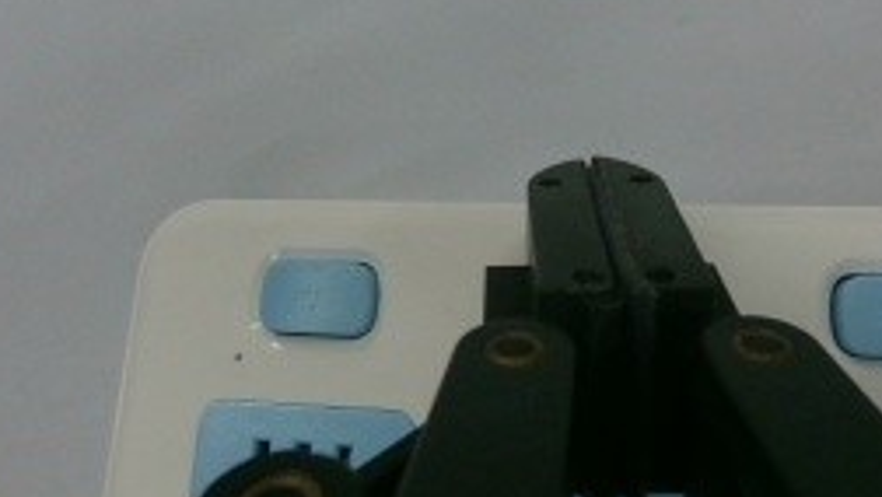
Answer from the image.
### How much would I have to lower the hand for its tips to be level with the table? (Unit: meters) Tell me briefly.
The drop is 0.032 metres.

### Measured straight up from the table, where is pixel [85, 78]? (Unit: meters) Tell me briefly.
Its height is 0.000 metres.

